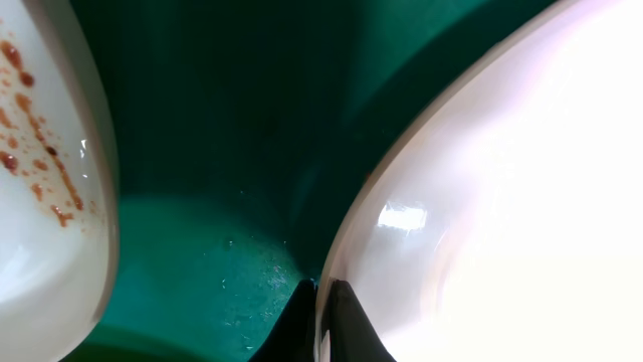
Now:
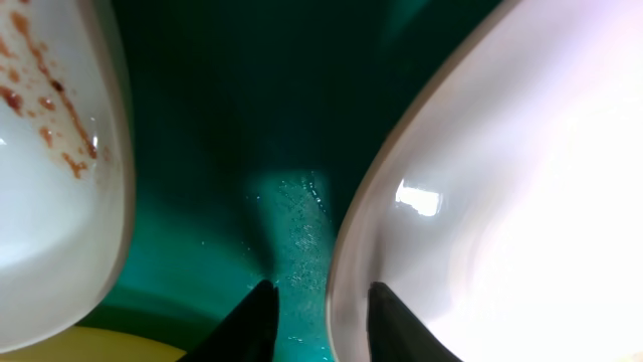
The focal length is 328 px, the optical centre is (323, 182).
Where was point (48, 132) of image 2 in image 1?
[40, 188]
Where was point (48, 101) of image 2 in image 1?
[42, 162]
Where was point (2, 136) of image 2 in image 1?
[1, 191]
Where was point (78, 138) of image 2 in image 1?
[67, 193]
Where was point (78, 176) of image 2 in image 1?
[65, 225]
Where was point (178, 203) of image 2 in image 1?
[158, 247]
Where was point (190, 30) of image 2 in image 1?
[170, 103]
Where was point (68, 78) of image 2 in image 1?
[62, 145]
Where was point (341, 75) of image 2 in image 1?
[303, 140]
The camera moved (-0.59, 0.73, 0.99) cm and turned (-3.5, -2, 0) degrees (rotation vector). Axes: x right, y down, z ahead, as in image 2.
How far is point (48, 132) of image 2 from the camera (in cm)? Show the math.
Match in image 1: (40, 188)
Lens distortion: small
With the camera's turn undone = (40, 188) rotated by (3.5, 2, 0) degrees = (59, 168)
Parallax in y = 168 − 132 = 36 px
Pixels from centre = 168 − 182 = -14 px
Depth = (focal length × move down − pixels from centre × move ahead) / parallax = (328 × 0.73 − (-14) × 0.99) / 36 = (239.44 − (-13.86)) / 36 = 253.3 / 36 = 7.0 cm
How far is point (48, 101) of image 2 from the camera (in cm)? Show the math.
Match in image 1: (42, 162)
Lens distortion: small
With the camera's turn undone = (42, 162) rotated by (3.5, 2, 0) degrees = (60, 143)
Parallax in y = 143 − 101 = 42 px
Pixels from centre = 143 − 182 = -39 px
Depth = (focal length × move down − pixels from centre × move ahead) / parallax = (328 × 0.73 − (-39) × 0.99) / 42 = (239.44 − (-38.61)) / 42 = 278.05 / 42 = 6.6 cm
